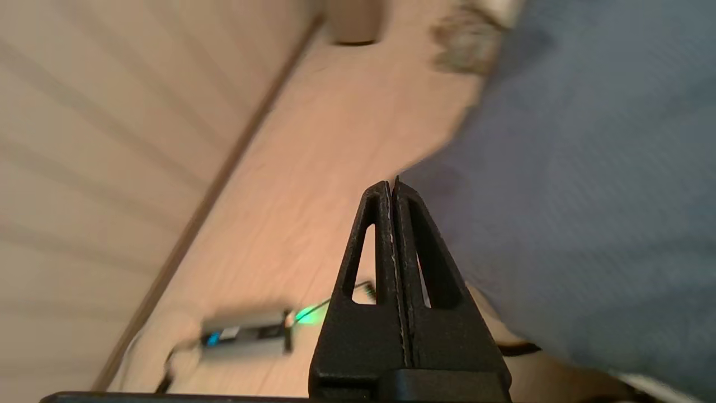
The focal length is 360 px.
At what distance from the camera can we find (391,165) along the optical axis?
3.908 feet

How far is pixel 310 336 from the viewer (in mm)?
990

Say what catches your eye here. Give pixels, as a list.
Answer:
- green light [307,315]

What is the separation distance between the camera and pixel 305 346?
0.982 metres
